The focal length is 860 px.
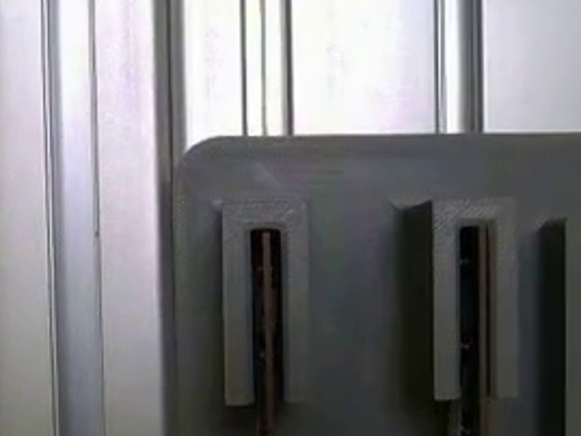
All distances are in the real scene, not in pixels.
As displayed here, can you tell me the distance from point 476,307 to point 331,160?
0.040 metres

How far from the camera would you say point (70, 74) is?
17.3 cm

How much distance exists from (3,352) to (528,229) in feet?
0.350

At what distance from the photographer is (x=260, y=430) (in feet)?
0.533

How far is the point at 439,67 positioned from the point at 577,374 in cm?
6.7

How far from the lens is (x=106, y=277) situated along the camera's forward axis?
0.558 feet

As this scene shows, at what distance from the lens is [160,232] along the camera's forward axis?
172 millimetres

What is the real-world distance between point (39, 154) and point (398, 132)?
0.072 metres

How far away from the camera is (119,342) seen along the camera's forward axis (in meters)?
0.169

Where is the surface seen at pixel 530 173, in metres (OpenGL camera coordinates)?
(0.047, 0.008, -0.172)

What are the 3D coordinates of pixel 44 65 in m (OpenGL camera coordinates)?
(-0.049, 0.030, -0.173)

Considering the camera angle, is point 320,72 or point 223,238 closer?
point 223,238

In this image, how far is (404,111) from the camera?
0.583 ft

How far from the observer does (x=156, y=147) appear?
173mm

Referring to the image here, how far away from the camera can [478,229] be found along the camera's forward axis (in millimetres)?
149

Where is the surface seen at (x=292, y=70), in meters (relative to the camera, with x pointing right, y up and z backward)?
(0.000, 0.029, -0.177)

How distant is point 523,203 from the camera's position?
0.559 ft

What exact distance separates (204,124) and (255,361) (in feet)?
0.161

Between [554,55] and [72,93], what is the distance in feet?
0.321
